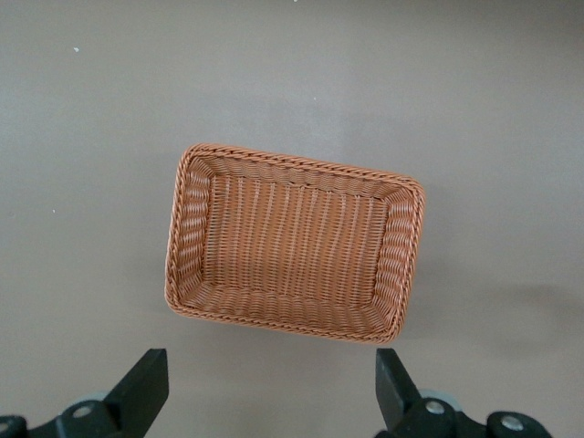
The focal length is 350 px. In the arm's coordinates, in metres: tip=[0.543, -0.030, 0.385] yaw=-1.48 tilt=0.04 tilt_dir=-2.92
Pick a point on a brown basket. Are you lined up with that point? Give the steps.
Brown basket: at (288, 244)
Spot straight below the gripper: (287, 230)
Offset right in the image: about 0.002 m
Offset up in the image: about -0.021 m
Image right, in the arm's axes = (cos(yaw), sin(yaw)) = (cos(-1.48), sin(-1.48)) = (0.091, -0.996)
Image up, in the arm's axes = (-sin(yaw), cos(yaw)) = (0.996, 0.091)
Move = offset right * image right + offset up * image up = 0.002 * (0.091, -0.996) + (-0.021) * (0.996, 0.091) = (-0.021, -0.004) m
Target = tip + move = (0.543, -0.030) + (-0.021, -0.004) = (0.522, -0.034) m
Length of the move = sqrt((-0.021)^2 + (-0.004)^2) = 0.021 m
Lined up (within 0.02 m)? 0.021 >= 0.02, so no
